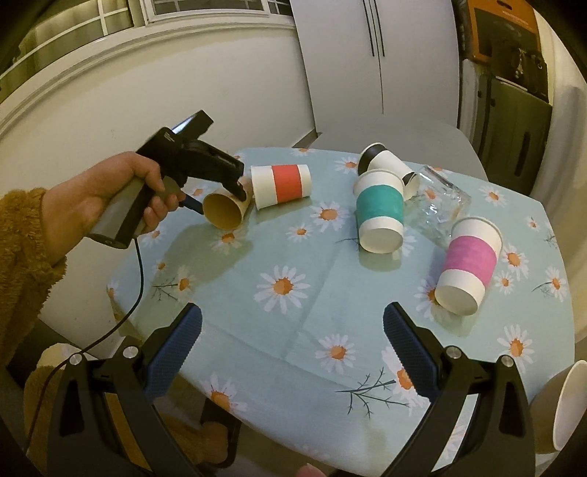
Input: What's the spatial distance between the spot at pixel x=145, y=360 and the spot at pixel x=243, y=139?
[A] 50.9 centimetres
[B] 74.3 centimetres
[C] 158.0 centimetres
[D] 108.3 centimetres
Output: [D] 108.3 centimetres
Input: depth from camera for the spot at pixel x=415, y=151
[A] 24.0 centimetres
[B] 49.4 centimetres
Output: [B] 49.4 centimetres
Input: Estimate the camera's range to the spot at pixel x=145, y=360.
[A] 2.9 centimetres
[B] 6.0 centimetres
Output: [B] 6.0 centimetres
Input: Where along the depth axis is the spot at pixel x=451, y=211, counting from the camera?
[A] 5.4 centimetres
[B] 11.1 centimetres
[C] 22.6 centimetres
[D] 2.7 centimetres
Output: [C] 22.6 centimetres
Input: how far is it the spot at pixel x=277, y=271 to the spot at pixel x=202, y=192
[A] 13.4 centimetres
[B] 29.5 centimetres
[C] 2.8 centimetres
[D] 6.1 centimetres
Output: [B] 29.5 centimetres
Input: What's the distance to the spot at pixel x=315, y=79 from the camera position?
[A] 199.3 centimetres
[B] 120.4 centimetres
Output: [B] 120.4 centimetres
